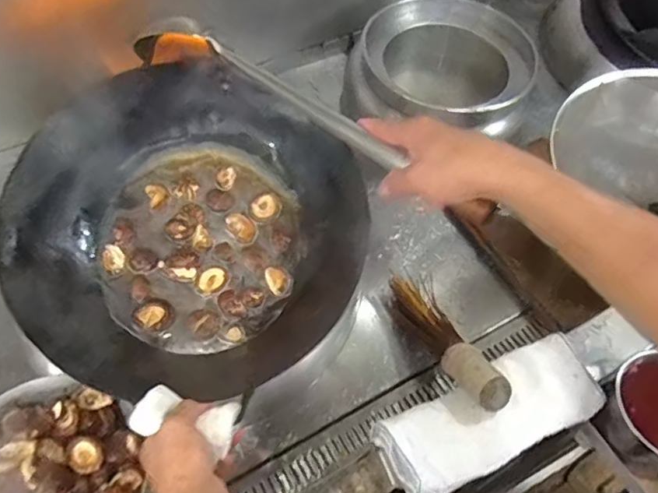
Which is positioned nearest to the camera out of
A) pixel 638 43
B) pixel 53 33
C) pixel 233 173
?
pixel 233 173

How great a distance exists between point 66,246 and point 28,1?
57.1 cm

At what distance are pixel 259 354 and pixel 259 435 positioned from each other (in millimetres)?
162

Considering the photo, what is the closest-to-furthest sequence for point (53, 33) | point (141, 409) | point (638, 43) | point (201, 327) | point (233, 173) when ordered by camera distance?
point (141, 409)
point (201, 327)
point (233, 173)
point (53, 33)
point (638, 43)

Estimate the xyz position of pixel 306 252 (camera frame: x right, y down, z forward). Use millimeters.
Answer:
(-31, 8, 754)

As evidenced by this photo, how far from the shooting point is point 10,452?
65.4 cm

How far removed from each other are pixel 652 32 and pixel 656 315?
0.95m

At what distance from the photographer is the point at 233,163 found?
80.4cm

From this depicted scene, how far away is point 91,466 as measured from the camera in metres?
0.66

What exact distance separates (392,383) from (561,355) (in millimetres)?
247

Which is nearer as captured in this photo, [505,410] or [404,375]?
[505,410]

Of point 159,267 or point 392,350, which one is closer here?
point 159,267

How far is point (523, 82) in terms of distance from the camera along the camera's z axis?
1.09 m

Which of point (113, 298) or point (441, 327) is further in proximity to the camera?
point (441, 327)

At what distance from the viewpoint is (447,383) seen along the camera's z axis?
0.85 meters

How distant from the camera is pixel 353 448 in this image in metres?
0.81

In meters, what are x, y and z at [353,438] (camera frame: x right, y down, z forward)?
(0.036, 0.282, 0.817)

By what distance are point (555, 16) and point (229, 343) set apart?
110.8 centimetres

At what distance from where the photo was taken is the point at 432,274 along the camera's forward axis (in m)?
0.96

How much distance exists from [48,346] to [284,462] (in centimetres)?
36.9

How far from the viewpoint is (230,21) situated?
125.7 centimetres

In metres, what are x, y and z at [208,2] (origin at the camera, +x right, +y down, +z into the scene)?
(-0.264, -0.530, 1.205)

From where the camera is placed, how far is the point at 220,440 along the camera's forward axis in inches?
21.93
